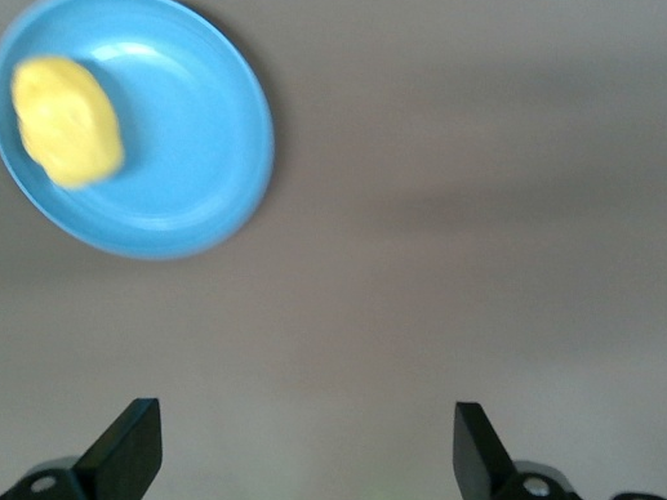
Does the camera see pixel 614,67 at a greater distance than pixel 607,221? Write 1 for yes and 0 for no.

0

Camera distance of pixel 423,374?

19.7 in

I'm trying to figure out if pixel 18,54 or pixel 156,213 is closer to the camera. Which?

pixel 18,54

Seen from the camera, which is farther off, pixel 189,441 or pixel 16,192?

pixel 189,441

